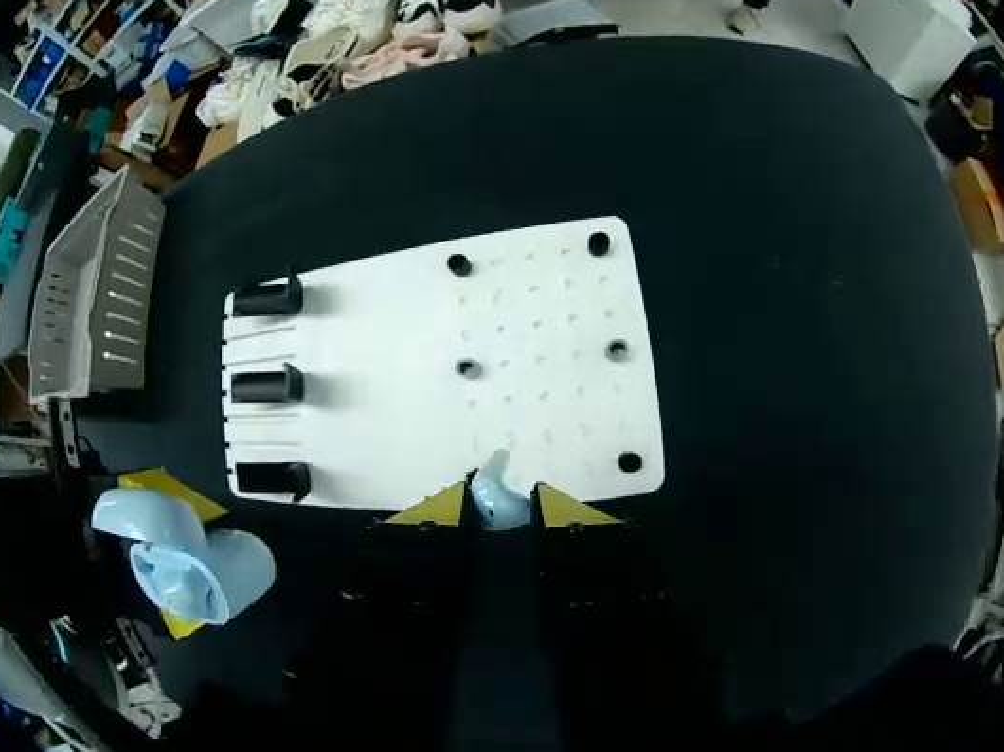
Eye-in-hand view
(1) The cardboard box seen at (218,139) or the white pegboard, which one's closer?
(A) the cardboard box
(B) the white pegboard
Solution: (B) the white pegboard
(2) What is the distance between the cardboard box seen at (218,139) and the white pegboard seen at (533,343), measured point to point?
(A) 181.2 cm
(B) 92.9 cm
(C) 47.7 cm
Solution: (B) 92.9 cm
